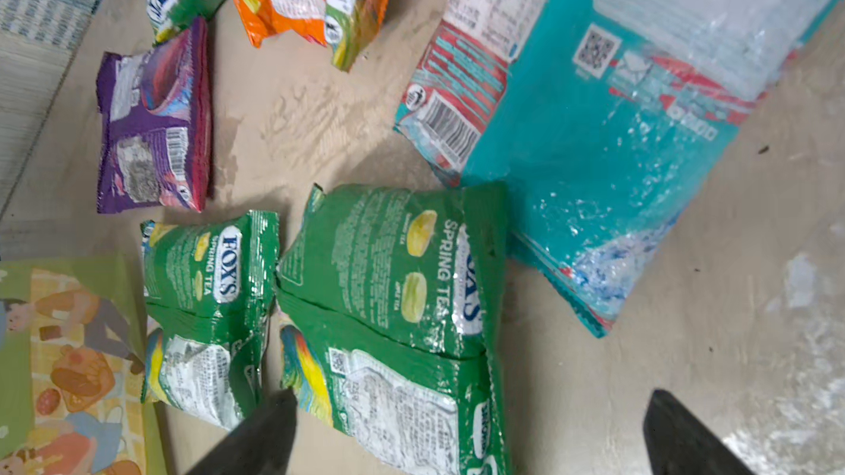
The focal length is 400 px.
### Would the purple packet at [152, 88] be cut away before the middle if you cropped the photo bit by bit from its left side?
yes

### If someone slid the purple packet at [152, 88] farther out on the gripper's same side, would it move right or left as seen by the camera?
left

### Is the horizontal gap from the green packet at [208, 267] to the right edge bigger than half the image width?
yes

